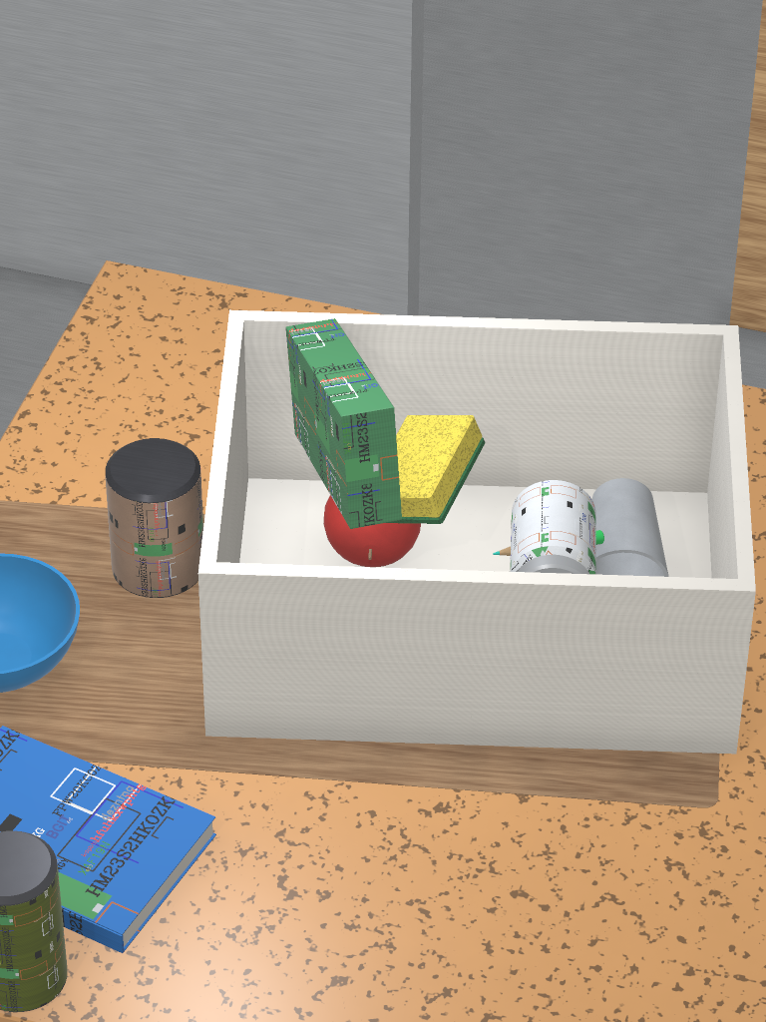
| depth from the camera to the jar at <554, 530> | 2.37 m |
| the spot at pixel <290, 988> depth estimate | 2.23 m |
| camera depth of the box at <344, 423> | 2.35 m |
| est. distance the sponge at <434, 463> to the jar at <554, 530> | 0.14 m |
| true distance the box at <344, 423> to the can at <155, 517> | 0.19 m |
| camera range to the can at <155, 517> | 2.46 m |
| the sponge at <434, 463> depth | 2.46 m |
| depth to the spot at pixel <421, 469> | 2.46 m |
